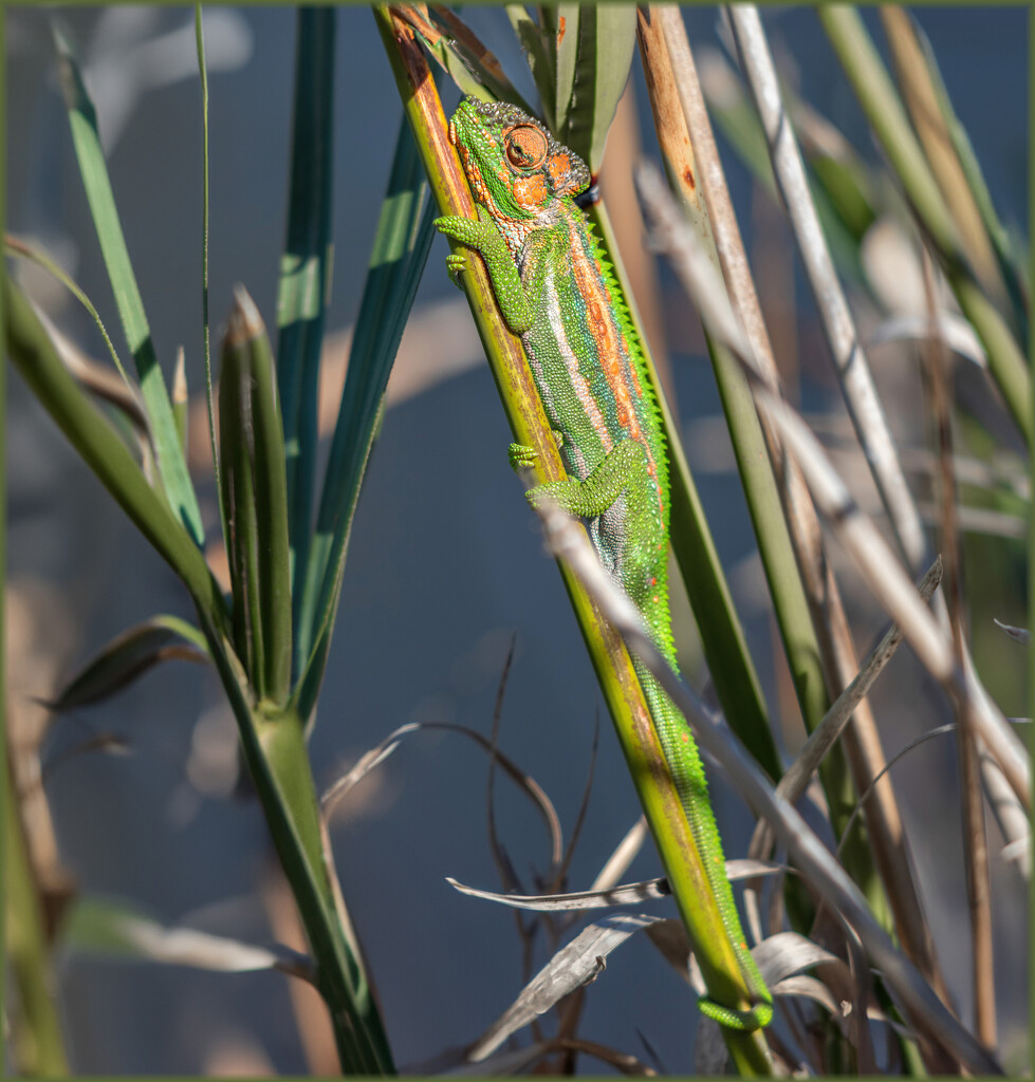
<question>Do you know how wide the broad green leaf located at (308, 267) is?</question>
<answer>0.008 m.</answer>
